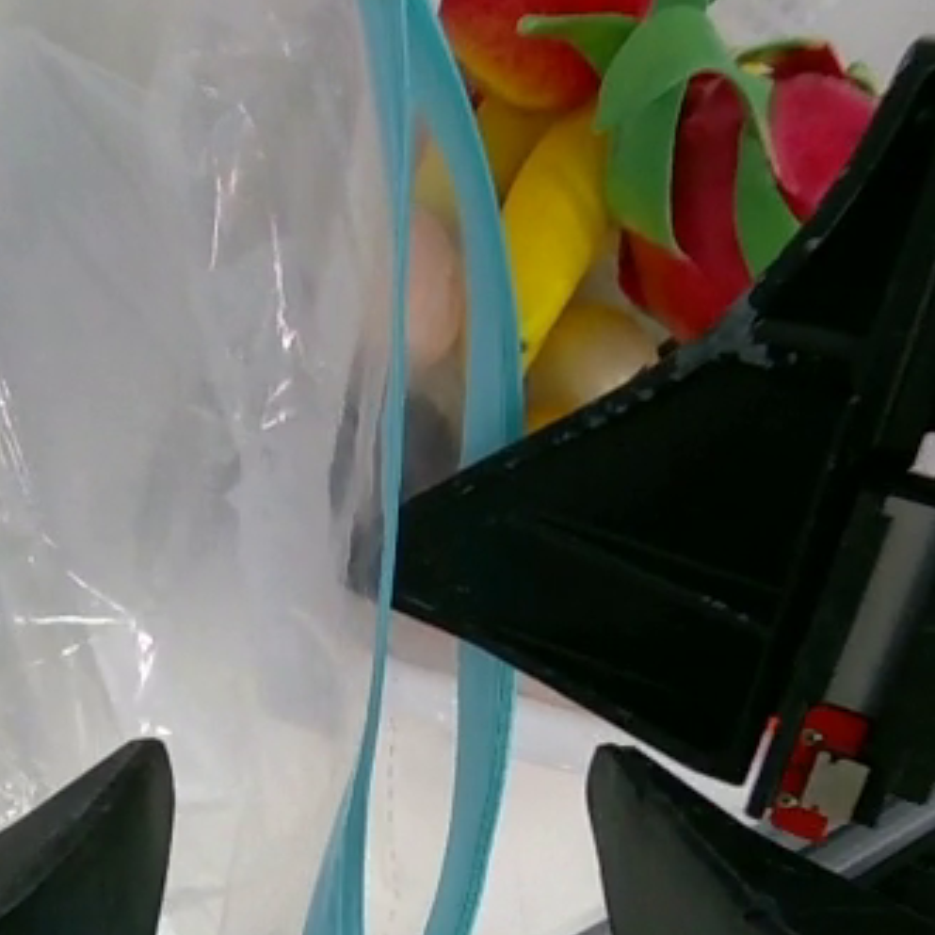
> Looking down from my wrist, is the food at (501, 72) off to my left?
no
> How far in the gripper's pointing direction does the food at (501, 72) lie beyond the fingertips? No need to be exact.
26 centimeters
